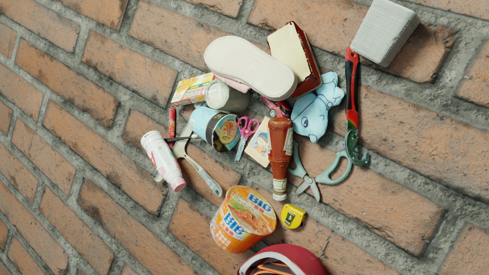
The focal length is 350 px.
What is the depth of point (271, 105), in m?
0.870
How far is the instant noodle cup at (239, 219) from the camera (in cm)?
88.9
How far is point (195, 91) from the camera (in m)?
0.991
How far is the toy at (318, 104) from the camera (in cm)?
83.5
